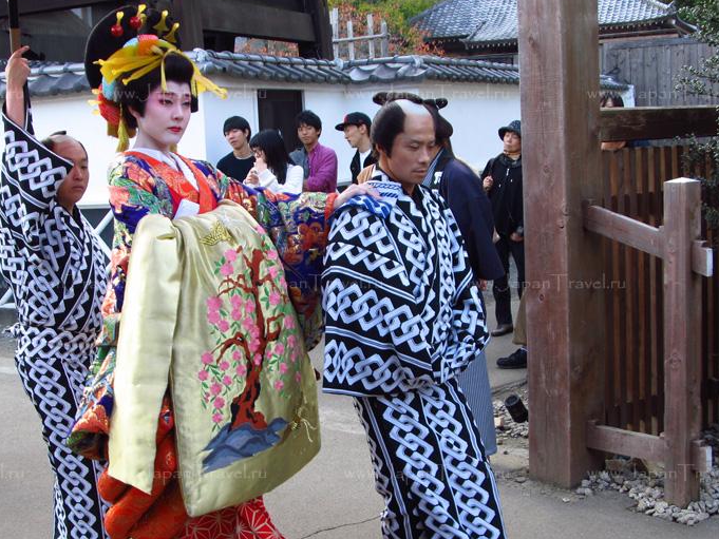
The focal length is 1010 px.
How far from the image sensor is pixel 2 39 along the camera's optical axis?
1107 cm

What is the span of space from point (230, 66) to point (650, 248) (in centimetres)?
523

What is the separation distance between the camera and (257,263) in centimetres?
297

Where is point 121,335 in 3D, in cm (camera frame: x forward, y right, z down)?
(276, -66, 18)

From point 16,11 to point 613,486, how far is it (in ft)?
10.6

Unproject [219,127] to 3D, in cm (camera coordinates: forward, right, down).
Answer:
(869, -121, -123)

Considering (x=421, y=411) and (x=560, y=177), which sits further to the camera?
(x=560, y=177)

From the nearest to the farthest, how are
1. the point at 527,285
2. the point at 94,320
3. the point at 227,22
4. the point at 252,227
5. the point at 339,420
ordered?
the point at 252,227, the point at 94,320, the point at 527,285, the point at 339,420, the point at 227,22

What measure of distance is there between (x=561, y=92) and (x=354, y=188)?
1.49m

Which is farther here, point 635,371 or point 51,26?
point 51,26

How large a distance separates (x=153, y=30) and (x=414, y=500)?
5.63ft

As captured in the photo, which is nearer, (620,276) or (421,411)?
(421,411)

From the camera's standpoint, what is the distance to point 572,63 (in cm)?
436

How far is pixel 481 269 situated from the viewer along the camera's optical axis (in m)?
4.73

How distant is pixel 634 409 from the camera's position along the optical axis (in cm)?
481

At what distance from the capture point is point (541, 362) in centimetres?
457

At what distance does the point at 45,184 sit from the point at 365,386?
4.33ft

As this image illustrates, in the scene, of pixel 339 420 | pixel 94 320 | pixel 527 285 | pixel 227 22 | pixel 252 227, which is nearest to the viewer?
pixel 252 227

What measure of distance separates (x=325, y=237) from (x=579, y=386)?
1724 millimetres

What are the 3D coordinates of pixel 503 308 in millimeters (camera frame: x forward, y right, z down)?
(8195, 1150, 314)

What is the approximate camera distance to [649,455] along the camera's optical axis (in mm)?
4339

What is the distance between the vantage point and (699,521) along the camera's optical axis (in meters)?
4.21

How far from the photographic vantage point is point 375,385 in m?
3.15
